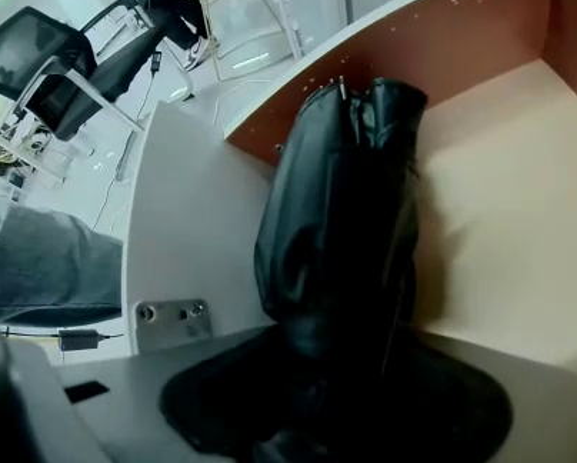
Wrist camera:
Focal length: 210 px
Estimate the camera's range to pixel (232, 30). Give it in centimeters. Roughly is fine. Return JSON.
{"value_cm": 122}
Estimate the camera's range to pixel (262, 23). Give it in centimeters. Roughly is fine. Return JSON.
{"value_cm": 115}
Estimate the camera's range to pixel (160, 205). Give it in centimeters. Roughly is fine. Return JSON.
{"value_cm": 11}
